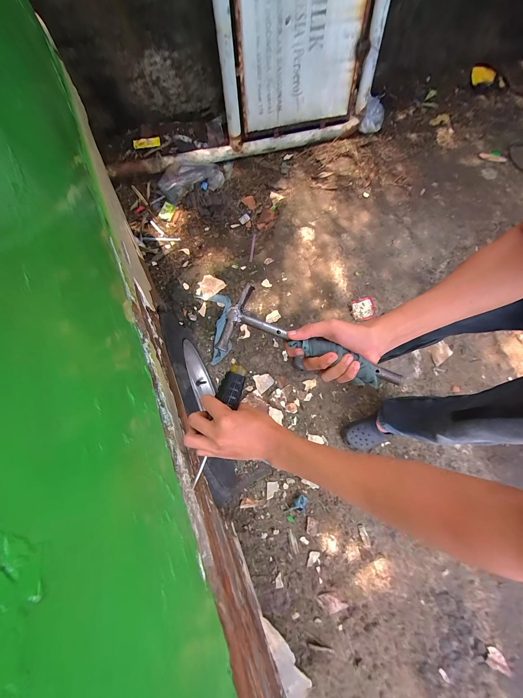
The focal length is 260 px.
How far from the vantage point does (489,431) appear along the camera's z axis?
19.59 inches

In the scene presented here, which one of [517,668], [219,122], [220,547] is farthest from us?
[219,122]

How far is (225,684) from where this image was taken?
0.474m

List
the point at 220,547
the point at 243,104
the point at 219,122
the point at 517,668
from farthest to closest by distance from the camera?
the point at 219,122 > the point at 243,104 > the point at 517,668 > the point at 220,547

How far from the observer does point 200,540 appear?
338mm

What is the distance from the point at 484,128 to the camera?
1.347m

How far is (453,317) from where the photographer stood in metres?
0.349

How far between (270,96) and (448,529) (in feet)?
4.865

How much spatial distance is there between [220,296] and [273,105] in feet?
2.774

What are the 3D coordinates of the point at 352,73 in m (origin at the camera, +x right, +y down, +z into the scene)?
(0.388, -1.170, 1.118)

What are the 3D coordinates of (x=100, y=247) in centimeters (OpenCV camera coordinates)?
(-72.2, -45.4, 117.9)

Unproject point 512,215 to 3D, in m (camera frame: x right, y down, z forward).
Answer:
(1.154, -0.612, 1.211)

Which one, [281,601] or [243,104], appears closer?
[281,601]

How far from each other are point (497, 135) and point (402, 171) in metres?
0.568

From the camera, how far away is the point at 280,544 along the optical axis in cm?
87.9

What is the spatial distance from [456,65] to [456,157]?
1.775 feet

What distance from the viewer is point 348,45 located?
1041 mm

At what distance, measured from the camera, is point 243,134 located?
1.169 meters

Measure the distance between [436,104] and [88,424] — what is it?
2326 mm

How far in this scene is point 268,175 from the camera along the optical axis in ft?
4.039

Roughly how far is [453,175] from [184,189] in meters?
1.273

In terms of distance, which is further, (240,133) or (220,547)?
(240,133)
